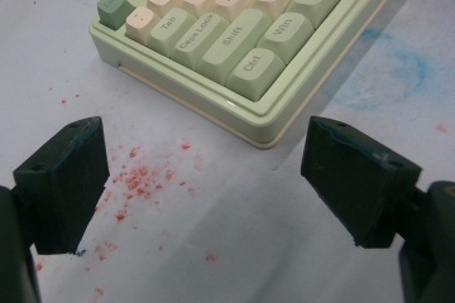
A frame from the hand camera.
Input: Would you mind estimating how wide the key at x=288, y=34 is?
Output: 2.0 centimetres
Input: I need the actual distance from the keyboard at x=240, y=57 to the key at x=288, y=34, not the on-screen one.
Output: 2.3 centimetres
